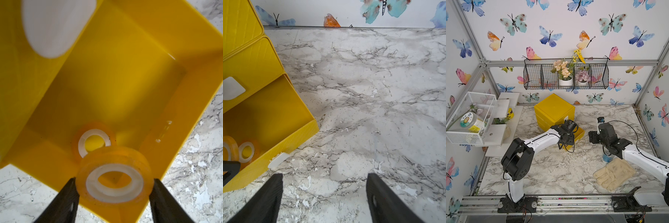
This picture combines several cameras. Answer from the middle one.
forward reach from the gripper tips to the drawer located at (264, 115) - 0.195 metres
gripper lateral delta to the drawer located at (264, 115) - Left: 0.134 metres
